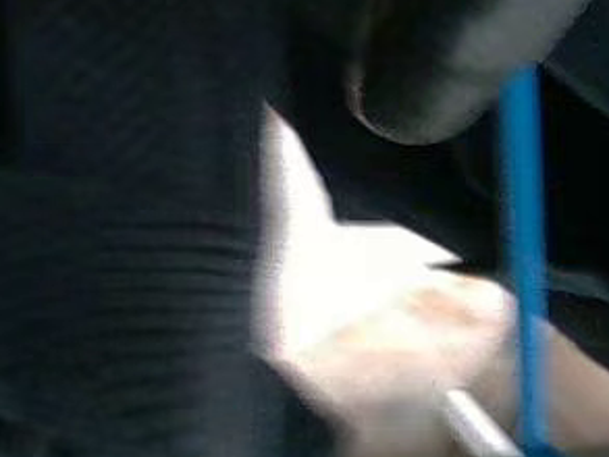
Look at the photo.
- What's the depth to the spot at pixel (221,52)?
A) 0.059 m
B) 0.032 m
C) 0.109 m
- A
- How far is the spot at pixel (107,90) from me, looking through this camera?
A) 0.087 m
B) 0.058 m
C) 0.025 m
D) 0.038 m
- B
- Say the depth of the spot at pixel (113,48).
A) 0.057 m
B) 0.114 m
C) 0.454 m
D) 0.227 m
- A
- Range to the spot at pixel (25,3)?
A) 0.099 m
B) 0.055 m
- B
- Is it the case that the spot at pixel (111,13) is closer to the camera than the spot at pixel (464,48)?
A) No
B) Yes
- B
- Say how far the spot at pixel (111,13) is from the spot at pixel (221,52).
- 0.008 m.
